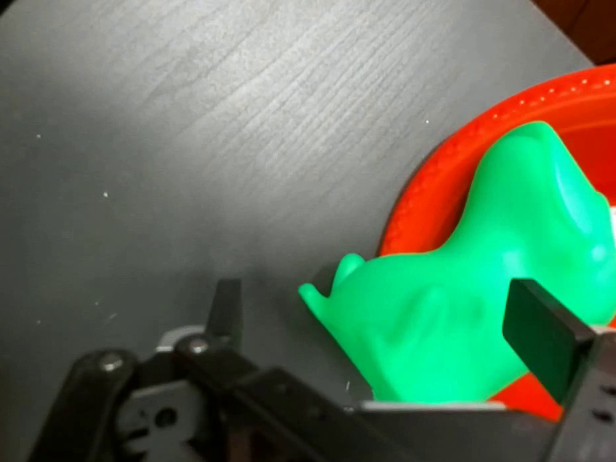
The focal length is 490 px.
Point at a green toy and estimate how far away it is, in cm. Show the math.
Location: (469, 293)
Endpoints: (361, 373), (602, 195)
Span in the image = sqrt((602 - 361)^2 + (373 - 195)^2) = 300 px
Physical span ≈ 11.6 cm
Depth = focal length * physical span / span in the image = 490 * 11.6 / 300 = 18.9 cm
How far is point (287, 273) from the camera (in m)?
0.232
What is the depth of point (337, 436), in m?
0.079
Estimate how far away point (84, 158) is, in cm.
21.9
